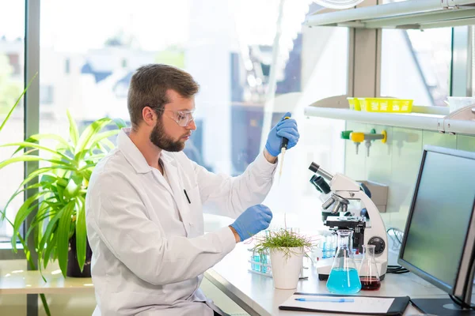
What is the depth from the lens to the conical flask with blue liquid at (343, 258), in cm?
201.2
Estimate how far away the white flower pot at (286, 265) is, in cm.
205.9
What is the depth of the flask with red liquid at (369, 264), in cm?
210.0
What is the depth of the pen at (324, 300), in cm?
192.6
